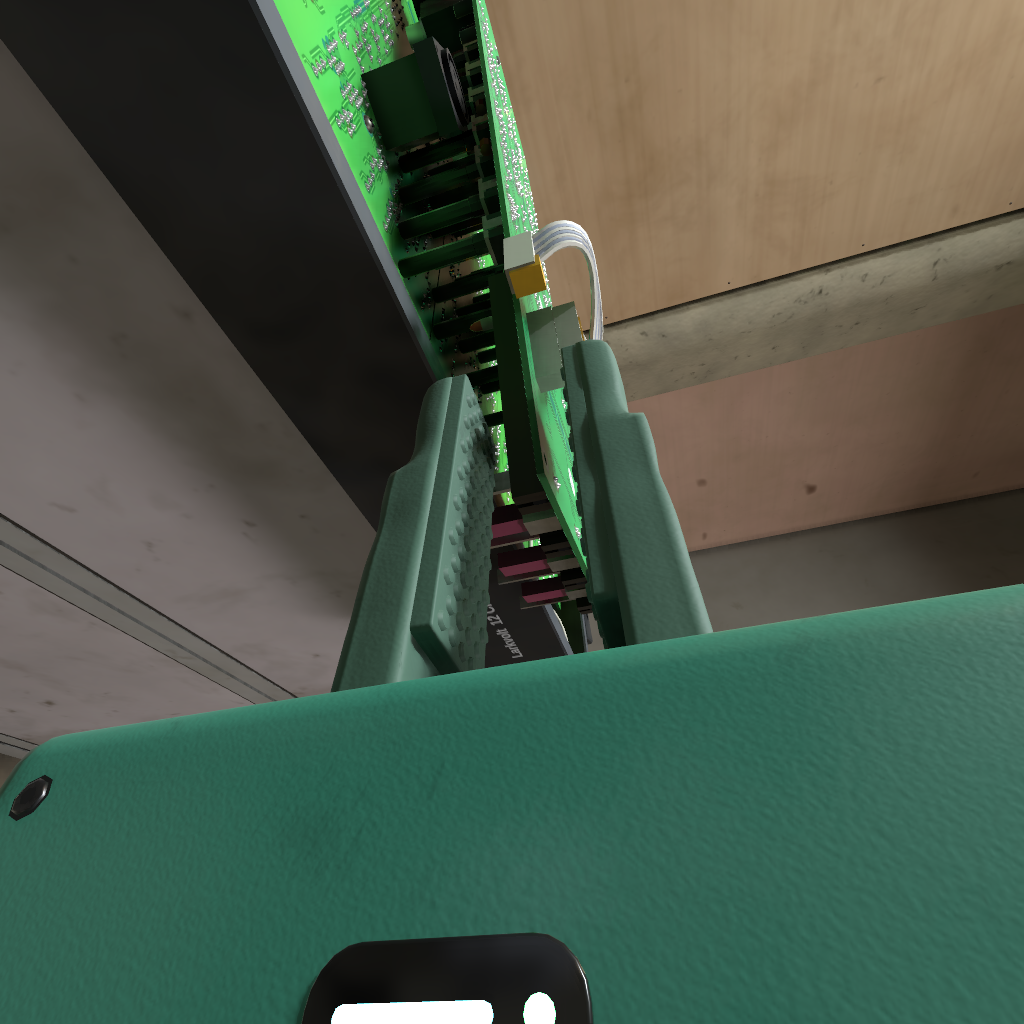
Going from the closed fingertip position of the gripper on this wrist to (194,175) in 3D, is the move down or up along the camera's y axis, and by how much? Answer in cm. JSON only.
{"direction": "up", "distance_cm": 3.0}

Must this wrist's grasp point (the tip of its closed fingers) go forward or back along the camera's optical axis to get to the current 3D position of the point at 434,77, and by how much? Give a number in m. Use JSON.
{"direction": "forward", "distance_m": 0.040}

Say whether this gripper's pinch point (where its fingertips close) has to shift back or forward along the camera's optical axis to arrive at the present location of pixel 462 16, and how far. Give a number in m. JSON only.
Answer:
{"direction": "forward", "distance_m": 0.097}

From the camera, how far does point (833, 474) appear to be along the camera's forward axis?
2246mm

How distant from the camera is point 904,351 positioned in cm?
179.9

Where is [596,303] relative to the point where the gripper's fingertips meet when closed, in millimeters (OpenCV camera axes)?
(19, -19, 6)

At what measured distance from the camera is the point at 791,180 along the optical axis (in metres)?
1.158

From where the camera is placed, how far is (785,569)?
8.005 ft

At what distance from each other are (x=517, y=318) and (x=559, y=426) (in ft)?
0.150

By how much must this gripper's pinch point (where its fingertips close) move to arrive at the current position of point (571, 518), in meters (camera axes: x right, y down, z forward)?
(0.013, 0.038, 0.009)

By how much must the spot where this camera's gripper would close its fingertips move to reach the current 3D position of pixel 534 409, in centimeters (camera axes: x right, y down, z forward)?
(0.2, 1.4, -1.8)

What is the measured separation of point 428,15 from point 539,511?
0.820ft

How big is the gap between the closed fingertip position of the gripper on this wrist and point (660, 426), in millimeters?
1965

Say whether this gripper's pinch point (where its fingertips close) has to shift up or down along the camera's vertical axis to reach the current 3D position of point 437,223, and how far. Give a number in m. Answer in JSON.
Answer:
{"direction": "up", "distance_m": 0.061}

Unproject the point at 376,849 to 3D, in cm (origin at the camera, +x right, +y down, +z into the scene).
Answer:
(-1.1, 2.6, 4.3)

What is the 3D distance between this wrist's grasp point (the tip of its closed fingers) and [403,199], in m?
0.104

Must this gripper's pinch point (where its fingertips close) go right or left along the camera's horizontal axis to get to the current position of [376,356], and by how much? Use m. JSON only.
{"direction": "left", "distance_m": 0.038}

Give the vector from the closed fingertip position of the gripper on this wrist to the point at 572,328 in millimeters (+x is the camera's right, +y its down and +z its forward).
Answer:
(12, -11, 0)

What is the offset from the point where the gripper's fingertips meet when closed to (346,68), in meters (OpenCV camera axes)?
(-0.055, -0.101, 0.030)

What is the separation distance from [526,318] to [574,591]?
0.094m
